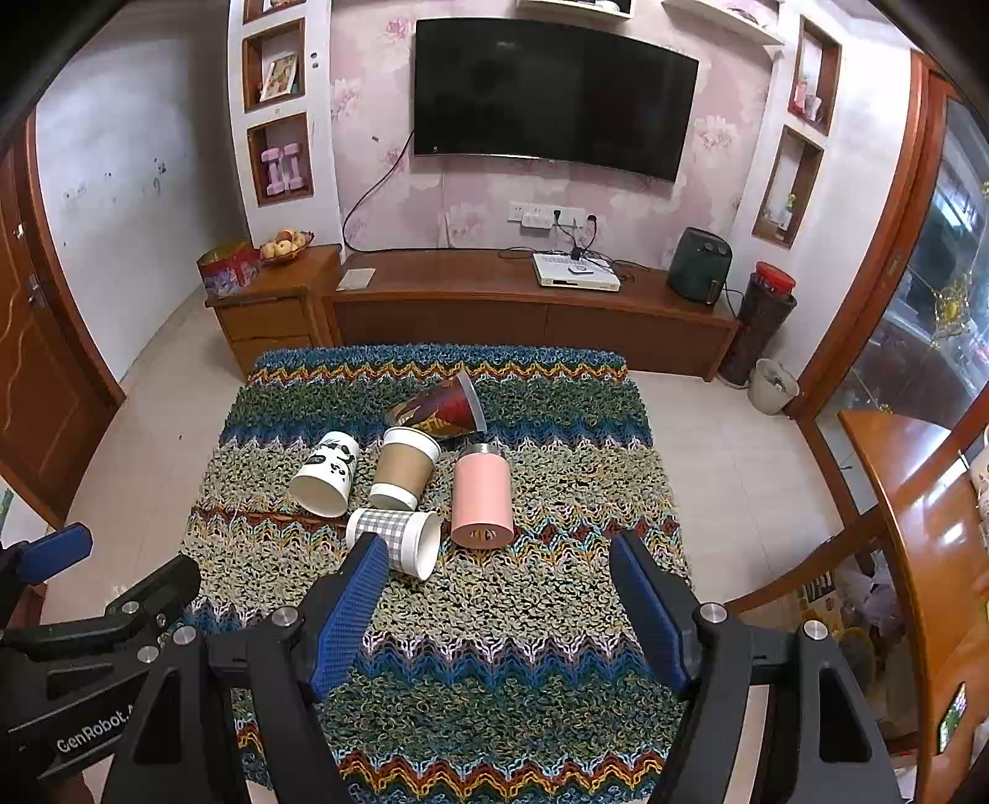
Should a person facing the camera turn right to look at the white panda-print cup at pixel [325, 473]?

Yes.

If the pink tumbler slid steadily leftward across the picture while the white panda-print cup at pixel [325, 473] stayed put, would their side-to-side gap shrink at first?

Yes.

